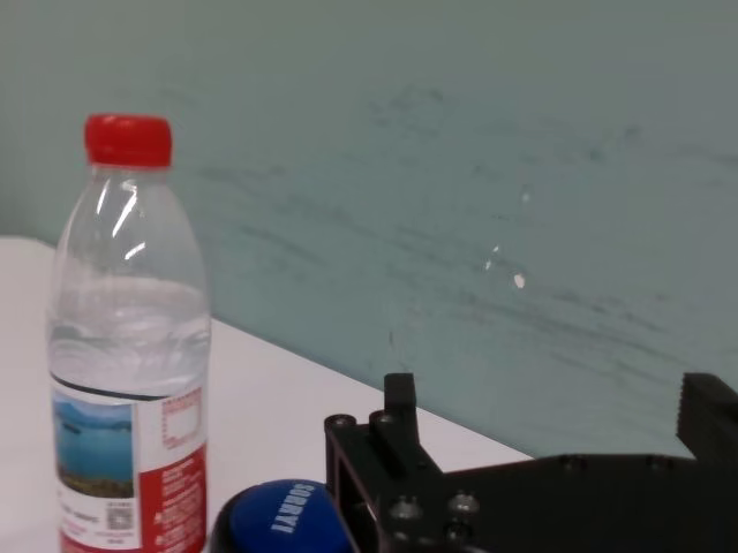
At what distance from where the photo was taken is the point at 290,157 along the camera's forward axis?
1.998 feet

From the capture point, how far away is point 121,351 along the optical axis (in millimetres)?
266

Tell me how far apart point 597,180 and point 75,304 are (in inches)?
12.43

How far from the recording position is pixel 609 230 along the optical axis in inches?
17.42

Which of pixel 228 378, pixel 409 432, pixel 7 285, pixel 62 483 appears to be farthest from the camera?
pixel 7 285

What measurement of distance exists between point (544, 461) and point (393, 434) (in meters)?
0.033

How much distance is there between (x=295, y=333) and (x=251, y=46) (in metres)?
0.258

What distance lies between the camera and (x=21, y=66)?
87.8 cm

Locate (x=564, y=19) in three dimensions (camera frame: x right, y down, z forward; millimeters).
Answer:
(115, -166, 436)

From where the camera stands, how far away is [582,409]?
0.476 meters

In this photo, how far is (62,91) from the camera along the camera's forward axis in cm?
82.6

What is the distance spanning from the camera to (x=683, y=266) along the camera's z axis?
41.9cm

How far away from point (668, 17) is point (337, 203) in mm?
284

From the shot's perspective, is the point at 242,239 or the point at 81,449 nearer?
the point at 81,449

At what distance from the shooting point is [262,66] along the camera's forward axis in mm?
610

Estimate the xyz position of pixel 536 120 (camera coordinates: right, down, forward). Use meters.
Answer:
(0.103, -0.109, 0.460)

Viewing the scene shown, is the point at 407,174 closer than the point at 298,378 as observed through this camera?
Yes

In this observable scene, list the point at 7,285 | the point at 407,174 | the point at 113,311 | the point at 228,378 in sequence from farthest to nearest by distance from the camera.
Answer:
1. the point at 7,285
2. the point at 228,378
3. the point at 407,174
4. the point at 113,311

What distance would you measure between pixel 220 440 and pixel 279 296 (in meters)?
0.191

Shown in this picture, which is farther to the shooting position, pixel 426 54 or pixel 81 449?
pixel 426 54

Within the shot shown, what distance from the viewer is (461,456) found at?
0.494 metres

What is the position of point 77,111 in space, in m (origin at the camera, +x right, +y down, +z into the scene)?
(-0.348, -0.203, 0.814)

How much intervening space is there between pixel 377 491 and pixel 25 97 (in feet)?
3.037
